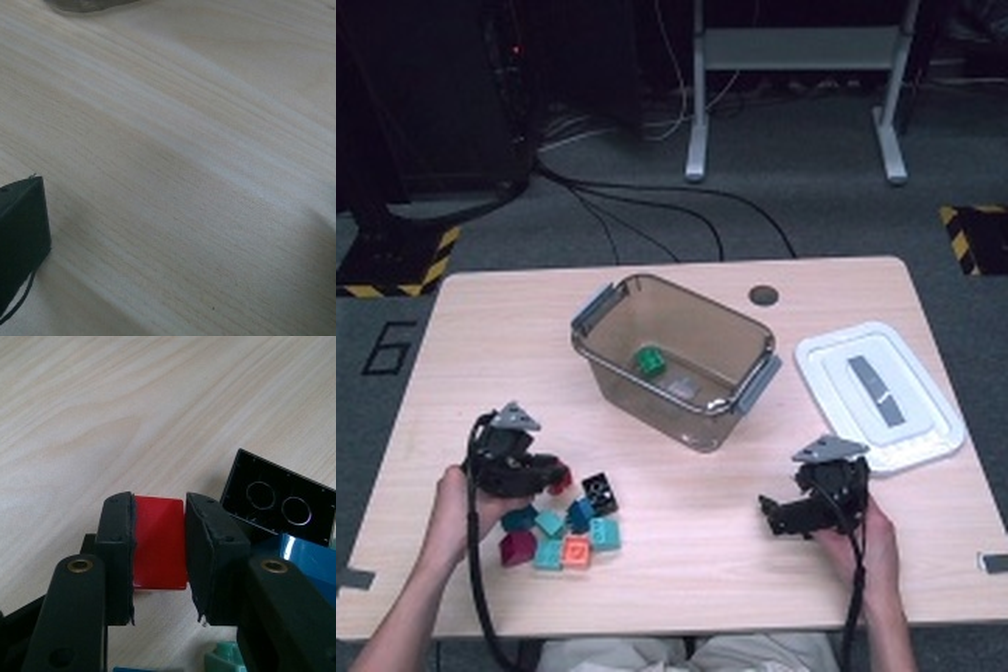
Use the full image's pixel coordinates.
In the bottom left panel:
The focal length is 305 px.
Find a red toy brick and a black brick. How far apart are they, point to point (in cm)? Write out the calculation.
Red toy brick: pixel (159, 542), depth ≈ 10.6 cm
Black brick: pixel (279, 499), depth ≈ 12.9 cm
Offset across the image ≈ 5.6 cm
Depth offset = 12.9 - 10.6 = 2.3 cm
Total distance = sqrt(offset across the image^2 + depth offset^2) = sqrt(5.6^2 + 2.3^2) = 6.1 cm
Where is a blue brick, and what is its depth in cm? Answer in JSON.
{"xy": [320, 563], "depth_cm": 11.0}
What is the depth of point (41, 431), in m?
0.153
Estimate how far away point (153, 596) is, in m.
0.132
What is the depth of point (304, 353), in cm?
18.9
